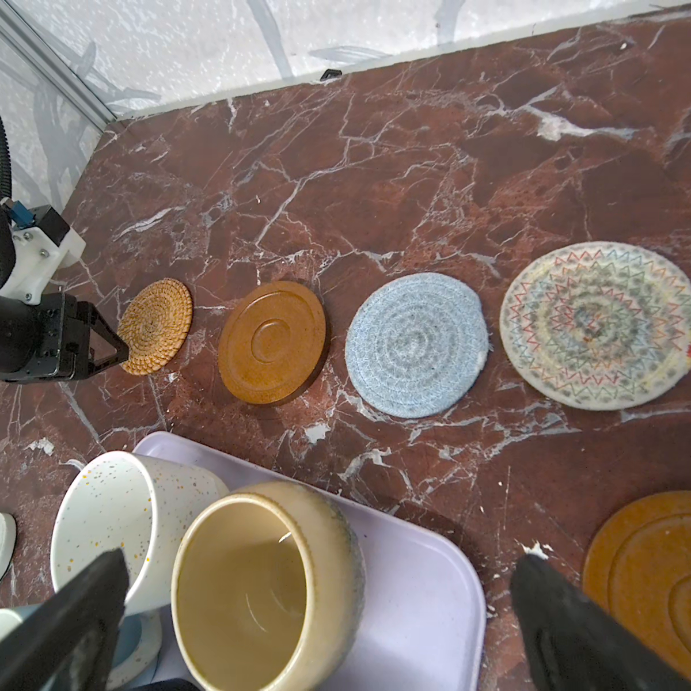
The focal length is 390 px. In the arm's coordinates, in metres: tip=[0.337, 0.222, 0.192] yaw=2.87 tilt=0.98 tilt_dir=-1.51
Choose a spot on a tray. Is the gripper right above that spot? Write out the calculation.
Tray: at (427, 574)
Spot straight below the gripper: (435, 553)
Gap right in the picture ≈ -0.006 m
Gap up in the picture ≈ -0.011 m
Picture right, in the arm's axes = (cos(yaw), sin(yaw)) = (cos(2.87), sin(2.87)) = (-0.963, 0.268)
Picture up, in the arm's axes = (-sin(yaw), cos(yaw)) = (-0.268, -0.963)
Move = gap right × picture right + gap up × picture up = -0.006 × (-0.963, 0.268) + (-0.011) × (-0.268, -0.963) = (0.009, 0.009) m
Target = tip + move = (0.337, 0.222) + (0.009, 0.009) = (0.346, 0.231) m
Length of the move = √(0.009² + 0.009²) = 0.013 m
Lined up (within 0.02 m)? 0.013 < 0.02, so yes
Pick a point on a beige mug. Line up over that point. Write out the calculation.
Beige mug: at (253, 586)
Spot straight below the gripper: (435, 553)
Gap right in the picture ≈ -0.109 m
Gap up in the picture ≈ -0.017 m
Picture right, in the arm's axes = (cos(yaw), sin(yaw)) = (cos(2.87), sin(2.87)) = (-0.963, 0.268)
Picture up, in the arm's axes = (-sin(yaw), cos(yaw)) = (-0.268, -0.963)
Move = gap right × picture right + gap up × picture up = -0.109 × (-0.963, 0.268) + (-0.017) × (-0.268, -0.963) = (0.110, -0.013) m
Target = tip + move = (0.337, 0.222) + (0.110, -0.013) = (0.447, 0.209) m
Length of the move = √(0.110² + (-0.013)²) = 0.111 m
Lined up already (within 0.02 m)? 0.111 ≥ 0.02, so no
